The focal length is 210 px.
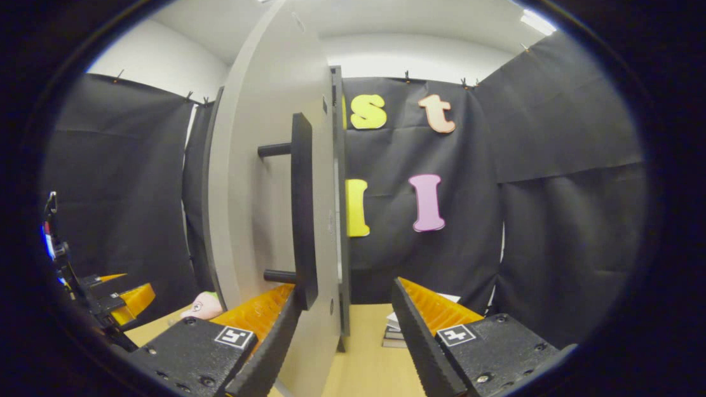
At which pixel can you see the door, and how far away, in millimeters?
(252,180), 137 millimeters

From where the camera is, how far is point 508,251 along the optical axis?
0.793m

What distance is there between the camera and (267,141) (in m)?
0.159

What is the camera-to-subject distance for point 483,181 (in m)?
0.901

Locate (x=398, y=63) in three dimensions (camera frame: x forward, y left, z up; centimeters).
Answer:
(102.8, -31.0, 99.4)

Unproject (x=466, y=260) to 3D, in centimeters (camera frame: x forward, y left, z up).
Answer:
(88.6, -59.0, -35.2)

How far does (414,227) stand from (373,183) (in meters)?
0.305

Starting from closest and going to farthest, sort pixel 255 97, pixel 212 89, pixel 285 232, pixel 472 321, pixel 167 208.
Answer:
pixel 472 321
pixel 255 97
pixel 285 232
pixel 167 208
pixel 212 89

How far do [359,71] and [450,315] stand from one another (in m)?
1.361

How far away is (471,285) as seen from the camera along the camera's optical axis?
0.871 meters

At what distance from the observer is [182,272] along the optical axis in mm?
787

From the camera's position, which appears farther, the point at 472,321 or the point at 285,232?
the point at 285,232

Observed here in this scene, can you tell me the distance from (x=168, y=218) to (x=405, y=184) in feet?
4.252

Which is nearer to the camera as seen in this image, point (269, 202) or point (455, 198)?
point (269, 202)

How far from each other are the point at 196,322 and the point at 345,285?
17.34 inches

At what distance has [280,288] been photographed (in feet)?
0.416

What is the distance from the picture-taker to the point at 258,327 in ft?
0.250

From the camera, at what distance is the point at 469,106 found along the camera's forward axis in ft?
3.083
